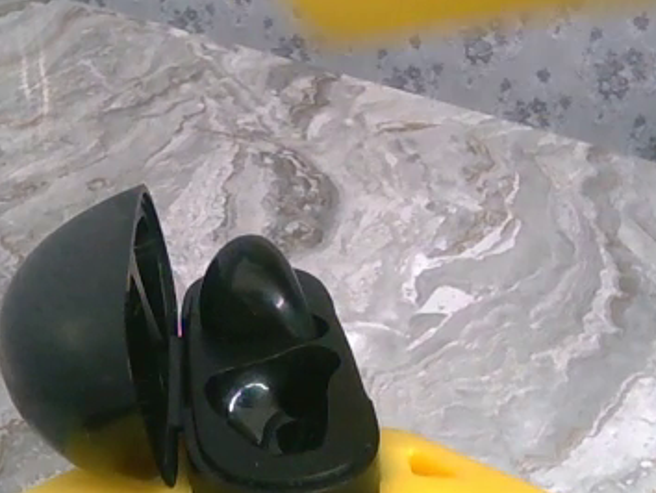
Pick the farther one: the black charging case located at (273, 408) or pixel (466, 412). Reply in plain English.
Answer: Measured from the camera, the farther of the black charging case located at (273, 408) and pixel (466, 412) is pixel (466, 412).
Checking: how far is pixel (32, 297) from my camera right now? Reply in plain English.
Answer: Along the camera's viewing axis, pixel (32, 297) is 7.0 cm out.
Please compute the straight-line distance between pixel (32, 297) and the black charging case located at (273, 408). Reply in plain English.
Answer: Pixel (32, 297) and the black charging case located at (273, 408) sit about 2.8 cm from each other.
